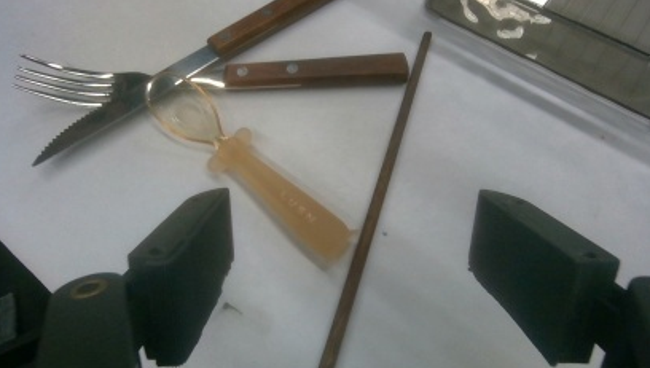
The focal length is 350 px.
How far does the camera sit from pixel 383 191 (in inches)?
6.64

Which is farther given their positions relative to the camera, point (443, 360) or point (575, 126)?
point (575, 126)

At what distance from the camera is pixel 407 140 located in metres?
0.18

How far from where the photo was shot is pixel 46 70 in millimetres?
200

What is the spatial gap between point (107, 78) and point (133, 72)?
0.049ft

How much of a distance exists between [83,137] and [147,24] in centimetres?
8.4

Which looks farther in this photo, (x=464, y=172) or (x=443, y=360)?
(x=464, y=172)

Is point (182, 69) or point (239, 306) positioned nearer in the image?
point (239, 306)

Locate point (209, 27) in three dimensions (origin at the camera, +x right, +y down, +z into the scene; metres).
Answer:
(-0.070, -0.094, 0.207)

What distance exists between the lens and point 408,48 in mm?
198

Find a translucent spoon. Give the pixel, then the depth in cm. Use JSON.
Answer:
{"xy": [276, 195], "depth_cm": 15.4}

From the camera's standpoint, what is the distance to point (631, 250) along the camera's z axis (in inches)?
6.15

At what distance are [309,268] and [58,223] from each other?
0.412 feet

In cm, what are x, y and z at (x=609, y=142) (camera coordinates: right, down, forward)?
(14.3, -2.1, 17.5)

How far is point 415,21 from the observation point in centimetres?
20.5

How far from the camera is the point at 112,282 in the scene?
0.06 meters

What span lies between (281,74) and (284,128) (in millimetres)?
29

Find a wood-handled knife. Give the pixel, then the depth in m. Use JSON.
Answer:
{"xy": [199, 61], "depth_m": 0.189}

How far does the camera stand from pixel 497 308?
150 mm
